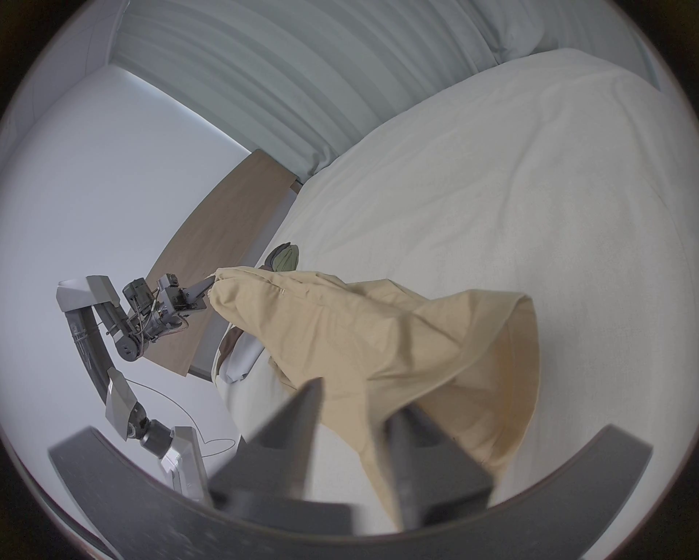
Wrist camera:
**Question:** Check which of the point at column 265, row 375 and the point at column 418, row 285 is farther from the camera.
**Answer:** point at column 265, row 375

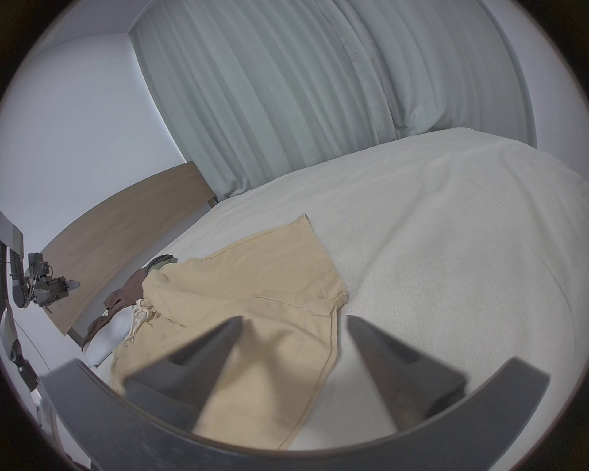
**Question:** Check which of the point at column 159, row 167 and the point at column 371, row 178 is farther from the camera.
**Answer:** point at column 159, row 167

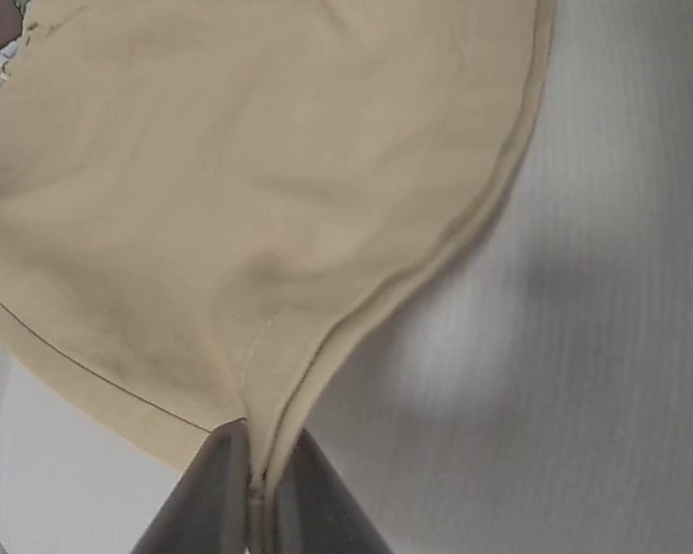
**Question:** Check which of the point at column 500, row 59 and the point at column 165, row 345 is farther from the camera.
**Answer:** point at column 165, row 345

